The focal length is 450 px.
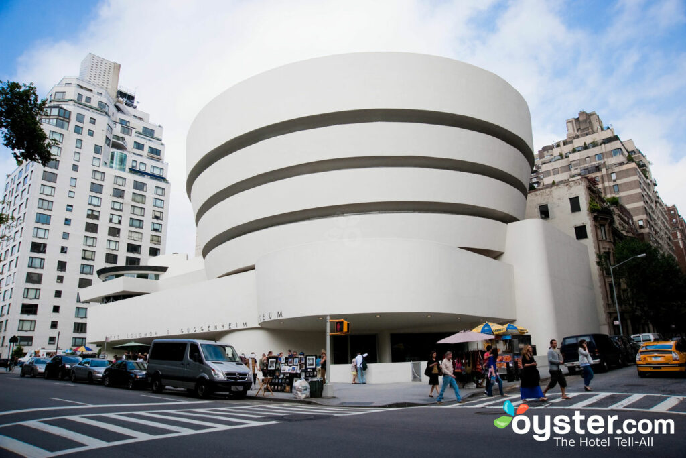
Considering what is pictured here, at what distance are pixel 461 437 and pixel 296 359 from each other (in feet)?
45.9

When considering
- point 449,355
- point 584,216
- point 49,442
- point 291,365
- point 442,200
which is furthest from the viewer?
point 584,216

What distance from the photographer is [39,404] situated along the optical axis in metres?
13.9

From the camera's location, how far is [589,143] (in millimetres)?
79000

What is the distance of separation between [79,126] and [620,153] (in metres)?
90.9

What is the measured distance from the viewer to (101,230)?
74625 mm

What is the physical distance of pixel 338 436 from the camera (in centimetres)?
857

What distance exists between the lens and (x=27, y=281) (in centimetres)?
6494

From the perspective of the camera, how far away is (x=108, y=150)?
3125 inches

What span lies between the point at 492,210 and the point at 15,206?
246 feet

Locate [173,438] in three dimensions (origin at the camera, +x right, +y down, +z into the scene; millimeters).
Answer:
(-3183, 3946, 8422)

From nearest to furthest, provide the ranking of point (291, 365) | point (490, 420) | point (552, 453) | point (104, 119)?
1. point (552, 453)
2. point (490, 420)
3. point (291, 365)
4. point (104, 119)

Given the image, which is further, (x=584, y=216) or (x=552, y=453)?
(x=584, y=216)

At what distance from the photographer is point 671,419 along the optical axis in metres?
9.23

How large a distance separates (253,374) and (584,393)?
50.7 ft

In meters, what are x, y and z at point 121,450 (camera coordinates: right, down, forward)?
(-3.70, 3.71, 7.48)

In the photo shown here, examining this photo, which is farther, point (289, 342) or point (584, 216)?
point (584, 216)

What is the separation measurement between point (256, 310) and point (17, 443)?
2635 cm

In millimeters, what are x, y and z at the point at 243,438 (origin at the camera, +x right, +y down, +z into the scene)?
(-1888, 3966, 8492)

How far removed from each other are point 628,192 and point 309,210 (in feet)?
203

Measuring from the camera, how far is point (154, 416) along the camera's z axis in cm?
1154

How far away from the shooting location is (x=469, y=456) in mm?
6594

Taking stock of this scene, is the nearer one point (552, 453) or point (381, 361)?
point (552, 453)
